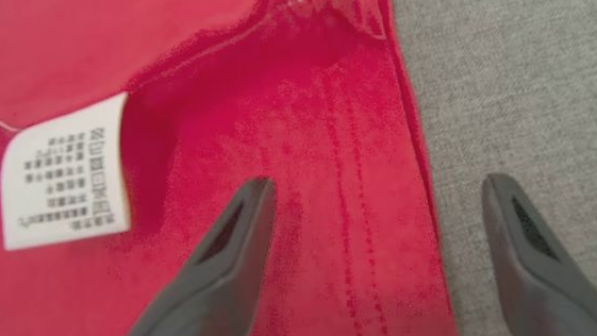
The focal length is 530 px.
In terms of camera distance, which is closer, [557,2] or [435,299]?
[435,299]

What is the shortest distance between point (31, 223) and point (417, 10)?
4.24 inches

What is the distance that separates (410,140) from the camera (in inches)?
4.70

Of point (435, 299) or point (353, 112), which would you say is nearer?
point (435, 299)

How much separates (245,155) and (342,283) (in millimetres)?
41

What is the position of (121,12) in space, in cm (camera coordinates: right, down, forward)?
(-5.6, -5.1, 17.7)

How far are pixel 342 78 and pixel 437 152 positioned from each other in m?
0.031

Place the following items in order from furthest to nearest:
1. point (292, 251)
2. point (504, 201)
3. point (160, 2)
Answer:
point (160, 2)
point (292, 251)
point (504, 201)

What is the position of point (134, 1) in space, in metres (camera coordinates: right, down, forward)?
(-0.053, -0.055, 0.179)

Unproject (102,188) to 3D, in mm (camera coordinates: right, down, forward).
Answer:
(-38, 4, 113)

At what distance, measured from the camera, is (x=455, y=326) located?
0.339 feet

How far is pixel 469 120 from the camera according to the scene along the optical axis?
0.122 m

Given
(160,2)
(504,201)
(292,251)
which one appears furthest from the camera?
(160,2)

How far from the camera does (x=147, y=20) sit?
17.2 cm

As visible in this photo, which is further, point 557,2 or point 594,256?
point 557,2

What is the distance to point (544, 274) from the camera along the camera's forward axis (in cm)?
7.7

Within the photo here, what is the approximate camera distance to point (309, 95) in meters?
0.133

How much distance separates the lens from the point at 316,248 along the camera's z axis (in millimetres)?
113

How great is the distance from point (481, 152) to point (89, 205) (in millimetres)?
84

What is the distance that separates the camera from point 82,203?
114mm

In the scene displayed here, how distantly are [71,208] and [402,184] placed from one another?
0.222 ft

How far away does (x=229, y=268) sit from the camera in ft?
0.281

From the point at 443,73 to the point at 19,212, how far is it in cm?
10.0
